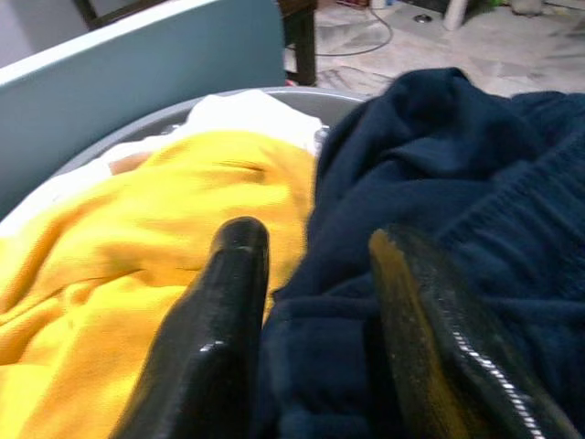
(1) In this image, is the point at (357, 398) over 8 cm away from the camera? Yes or no?
Solution: Yes
(2) What's the depth of the point at (371, 156) in this frame? No need to be exact.
Solution: Its depth is about 18 cm.
(3) The point at (215, 27) is how far from the camera? No need to be exact.
Solution: That's 32 cm.
(4) Which object lies further away from the lens, the point at (288, 380) or the point at (251, 179)?
Solution: The farther one is the point at (251, 179).
(5) Which is the more faraway one, the point at (24, 380) or the point at (555, 206)?
Solution: The point at (24, 380) sits farther back.
